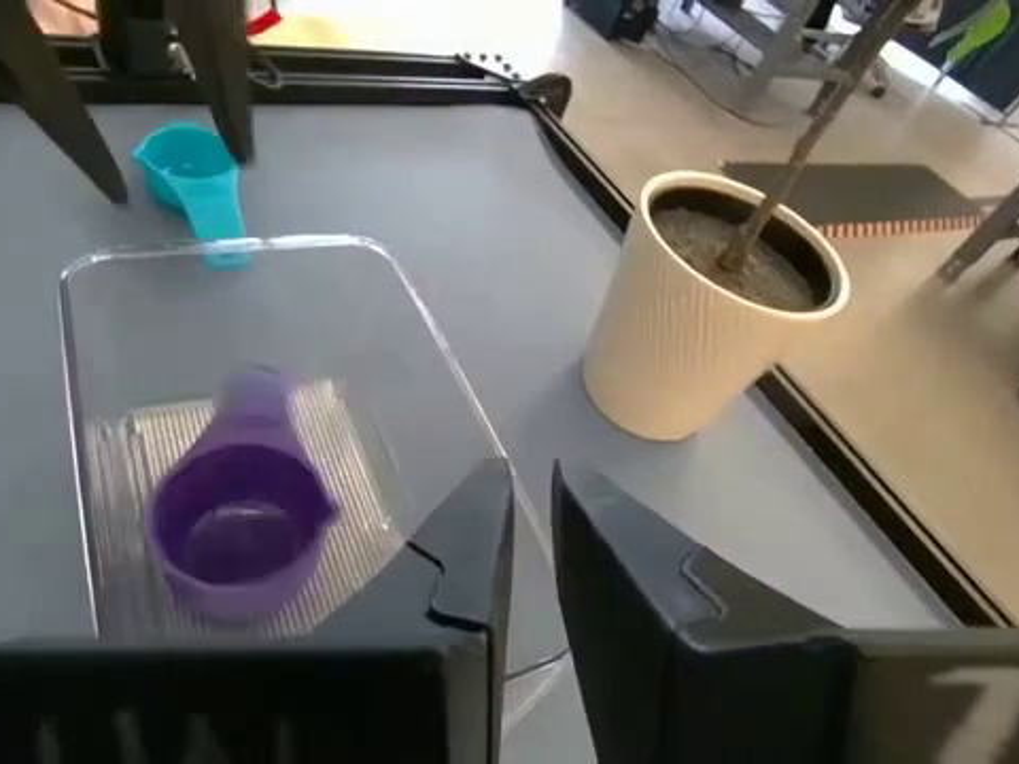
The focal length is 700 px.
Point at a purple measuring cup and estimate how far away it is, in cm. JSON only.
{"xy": [240, 516], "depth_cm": 33.6}
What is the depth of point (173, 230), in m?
0.48
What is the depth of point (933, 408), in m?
2.11
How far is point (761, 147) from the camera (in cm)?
307.0
